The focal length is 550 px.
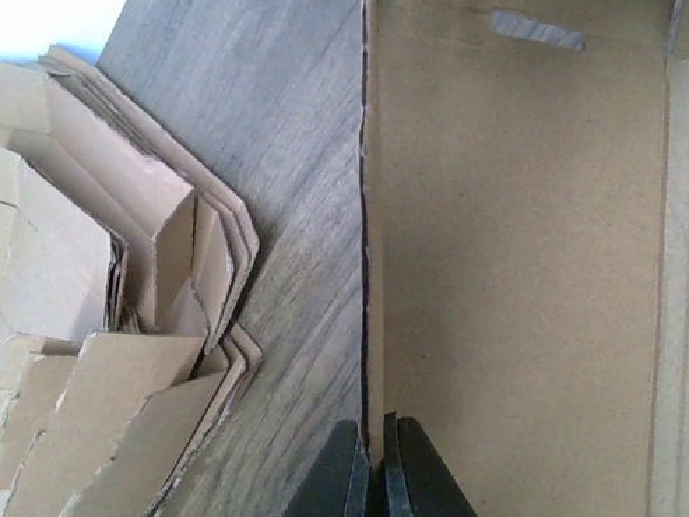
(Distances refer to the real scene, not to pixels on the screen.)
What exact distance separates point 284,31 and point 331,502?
1.045ft

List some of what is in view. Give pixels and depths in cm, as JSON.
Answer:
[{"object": "paper box", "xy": [523, 260], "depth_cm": 14.6}]

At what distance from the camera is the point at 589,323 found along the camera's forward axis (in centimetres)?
15.7

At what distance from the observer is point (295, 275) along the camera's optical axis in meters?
0.296

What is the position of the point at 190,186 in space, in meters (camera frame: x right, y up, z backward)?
(-0.087, 0.041, -0.314)

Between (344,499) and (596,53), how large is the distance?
0.469 ft

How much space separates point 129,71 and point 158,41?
42mm

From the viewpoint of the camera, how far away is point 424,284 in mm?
137

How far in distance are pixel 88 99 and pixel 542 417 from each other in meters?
0.406

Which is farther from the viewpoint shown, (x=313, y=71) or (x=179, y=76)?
(x=179, y=76)

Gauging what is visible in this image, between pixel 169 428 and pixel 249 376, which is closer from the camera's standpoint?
pixel 169 428

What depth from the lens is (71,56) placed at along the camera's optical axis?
485 mm

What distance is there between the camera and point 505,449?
0.491 ft

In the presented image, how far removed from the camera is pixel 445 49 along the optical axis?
0.134 metres

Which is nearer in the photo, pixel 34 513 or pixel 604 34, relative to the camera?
pixel 604 34

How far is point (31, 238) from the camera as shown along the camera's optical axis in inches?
17.58

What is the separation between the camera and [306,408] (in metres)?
0.277

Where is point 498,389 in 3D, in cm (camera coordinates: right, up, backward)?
(4.2, -3.5, -14.7)
